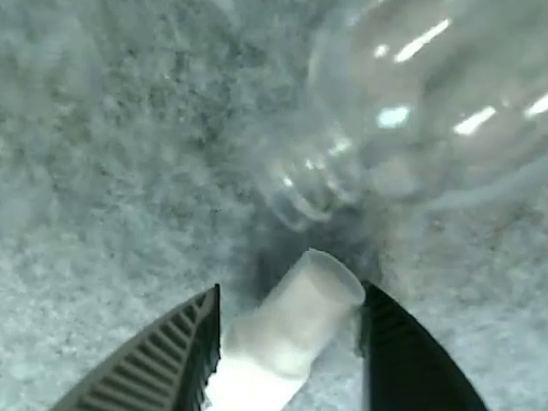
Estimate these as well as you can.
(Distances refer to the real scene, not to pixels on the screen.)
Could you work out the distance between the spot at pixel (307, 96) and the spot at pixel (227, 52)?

I'd say 0.9 in.

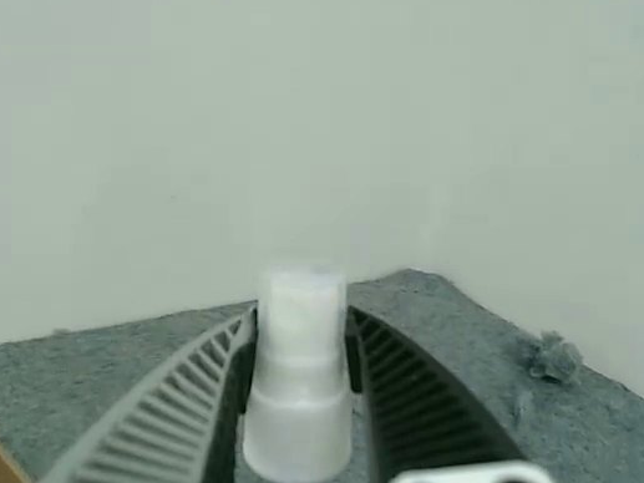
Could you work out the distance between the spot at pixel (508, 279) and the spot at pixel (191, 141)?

I'd say 16.8 in.

